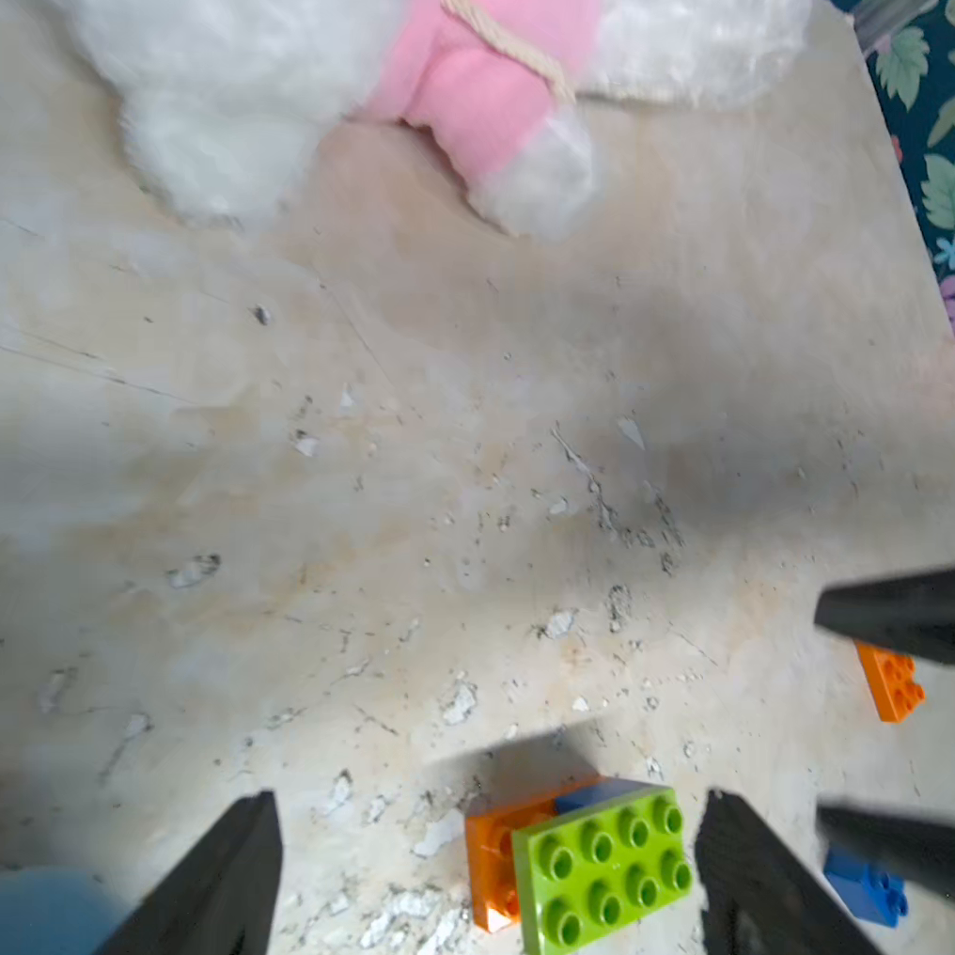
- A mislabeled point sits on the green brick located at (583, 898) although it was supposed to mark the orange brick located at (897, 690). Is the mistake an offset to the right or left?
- left
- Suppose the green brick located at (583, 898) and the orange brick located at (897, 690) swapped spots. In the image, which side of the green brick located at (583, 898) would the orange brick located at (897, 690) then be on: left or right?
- left
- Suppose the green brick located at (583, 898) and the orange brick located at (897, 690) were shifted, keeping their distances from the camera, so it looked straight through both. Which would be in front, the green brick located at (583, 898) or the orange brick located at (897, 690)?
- the green brick
